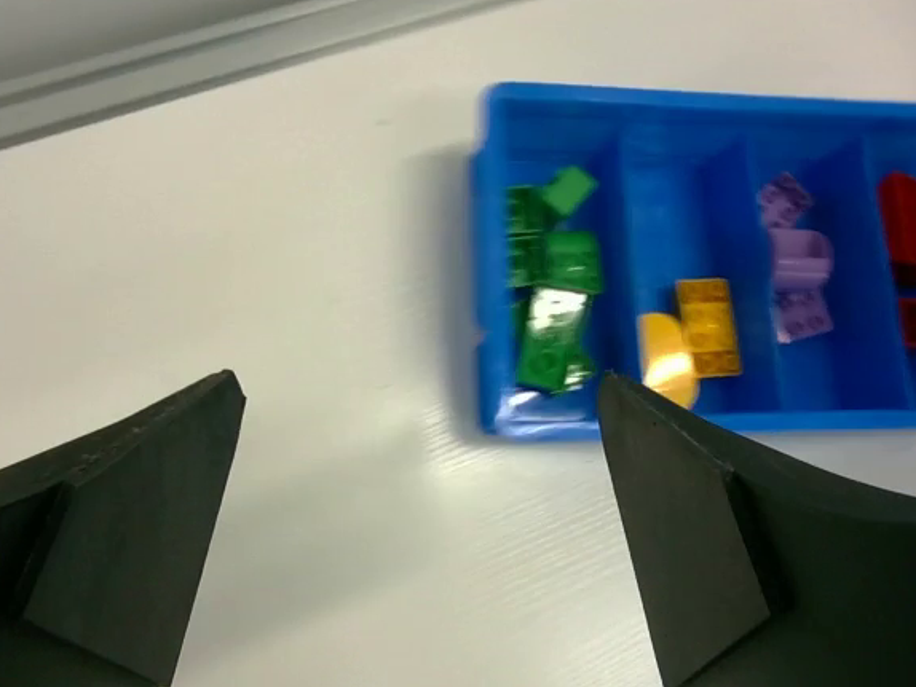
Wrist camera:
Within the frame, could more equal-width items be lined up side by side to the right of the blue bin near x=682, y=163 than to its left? No.
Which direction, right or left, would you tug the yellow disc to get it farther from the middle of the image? Right.
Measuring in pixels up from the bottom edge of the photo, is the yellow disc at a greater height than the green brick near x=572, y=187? No.
